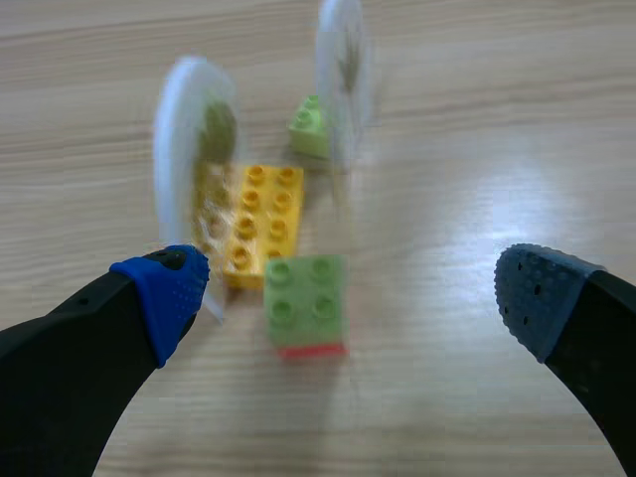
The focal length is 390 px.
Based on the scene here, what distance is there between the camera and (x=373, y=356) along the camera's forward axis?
17.9 centimetres

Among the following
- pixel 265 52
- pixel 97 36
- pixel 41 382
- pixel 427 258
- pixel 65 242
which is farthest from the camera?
pixel 97 36

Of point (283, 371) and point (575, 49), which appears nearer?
point (283, 371)

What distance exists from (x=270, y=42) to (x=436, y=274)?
0.228 meters

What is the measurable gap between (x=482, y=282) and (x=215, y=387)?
13.7 centimetres

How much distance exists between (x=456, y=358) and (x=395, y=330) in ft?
0.098

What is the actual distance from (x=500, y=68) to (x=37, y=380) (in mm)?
302

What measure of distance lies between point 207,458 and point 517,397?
0.135 meters

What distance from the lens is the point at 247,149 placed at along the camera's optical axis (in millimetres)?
251

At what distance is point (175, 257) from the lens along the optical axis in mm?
101

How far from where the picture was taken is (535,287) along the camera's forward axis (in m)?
0.094

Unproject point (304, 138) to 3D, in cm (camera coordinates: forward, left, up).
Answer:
(23.0, 1.0, 6.4)

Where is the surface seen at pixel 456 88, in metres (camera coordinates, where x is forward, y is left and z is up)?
(0.260, -0.091, 0.106)

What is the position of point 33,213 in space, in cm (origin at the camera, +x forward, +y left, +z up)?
(24.3, 18.1, 2.1)

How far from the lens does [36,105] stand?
0.969ft

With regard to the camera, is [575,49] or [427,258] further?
[575,49]

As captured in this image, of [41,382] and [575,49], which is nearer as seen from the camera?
[41,382]

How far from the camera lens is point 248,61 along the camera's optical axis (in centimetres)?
29.6

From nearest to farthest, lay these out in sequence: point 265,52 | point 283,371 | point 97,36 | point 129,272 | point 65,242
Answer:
1. point 129,272
2. point 283,371
3. point 65,242
4. point 265,52
5. point 97,36

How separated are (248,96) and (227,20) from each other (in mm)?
103

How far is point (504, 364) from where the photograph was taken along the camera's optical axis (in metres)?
0.172

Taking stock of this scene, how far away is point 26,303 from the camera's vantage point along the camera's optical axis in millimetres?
211

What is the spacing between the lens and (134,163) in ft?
0.836
